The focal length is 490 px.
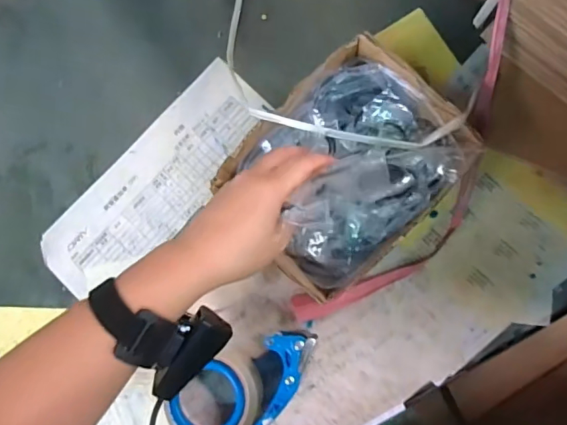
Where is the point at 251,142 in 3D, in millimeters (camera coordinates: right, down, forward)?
(-29, -64, 448)

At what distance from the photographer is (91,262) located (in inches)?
21.07

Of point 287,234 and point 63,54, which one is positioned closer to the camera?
point 287,234

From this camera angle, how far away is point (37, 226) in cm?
54.2

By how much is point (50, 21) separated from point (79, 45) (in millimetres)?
41

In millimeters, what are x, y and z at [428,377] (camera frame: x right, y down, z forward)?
(146, 166, 493)

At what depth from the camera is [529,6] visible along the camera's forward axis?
43.1cm

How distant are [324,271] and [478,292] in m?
0.16

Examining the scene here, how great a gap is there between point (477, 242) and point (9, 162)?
513 millimetres

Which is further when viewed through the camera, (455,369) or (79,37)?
(79,37)

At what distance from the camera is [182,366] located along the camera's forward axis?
365 millimetres

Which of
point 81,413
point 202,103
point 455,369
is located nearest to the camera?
point 81,413

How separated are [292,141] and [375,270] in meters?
0.16

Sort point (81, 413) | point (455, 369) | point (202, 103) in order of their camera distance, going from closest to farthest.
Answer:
point (81, 413) → point (455, 369) → point (202, 103)

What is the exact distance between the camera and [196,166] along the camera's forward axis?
53.7cm

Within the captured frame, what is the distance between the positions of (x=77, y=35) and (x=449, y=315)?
511mm

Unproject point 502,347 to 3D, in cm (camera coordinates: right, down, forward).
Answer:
(22.2, 13.7, 49.8)

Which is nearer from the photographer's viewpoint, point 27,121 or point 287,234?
point 287,234

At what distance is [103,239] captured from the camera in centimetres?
53.6

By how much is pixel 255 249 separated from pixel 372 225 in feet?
0.54

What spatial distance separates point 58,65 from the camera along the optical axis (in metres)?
0.56

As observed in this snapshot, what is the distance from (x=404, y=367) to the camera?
0.50 meters

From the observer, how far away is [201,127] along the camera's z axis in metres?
0.54
